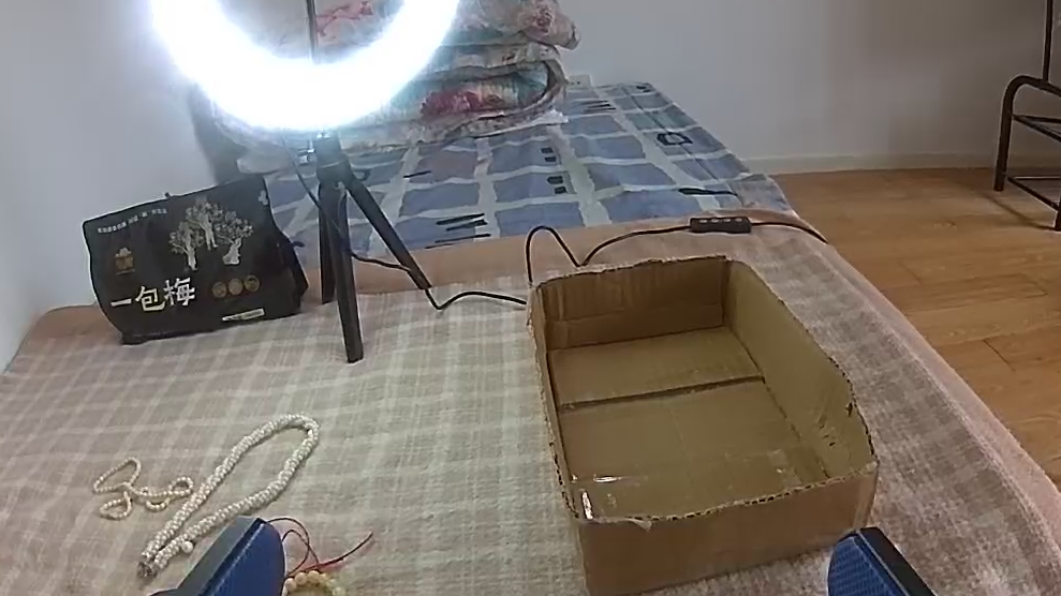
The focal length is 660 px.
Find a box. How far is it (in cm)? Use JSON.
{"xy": [708, 438], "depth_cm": 42.1}
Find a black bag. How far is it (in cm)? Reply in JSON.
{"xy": [178, 265], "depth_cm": 61.1}
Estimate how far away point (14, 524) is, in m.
0.385
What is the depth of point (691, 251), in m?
0.680
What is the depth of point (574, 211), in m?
0.856
